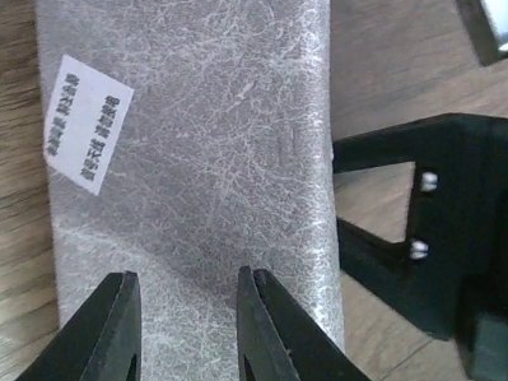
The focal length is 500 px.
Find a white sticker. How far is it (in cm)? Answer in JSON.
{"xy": [89, 103], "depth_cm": 11.5}
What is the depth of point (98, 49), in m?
0.11
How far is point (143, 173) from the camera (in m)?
0.11
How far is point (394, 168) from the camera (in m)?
0.24
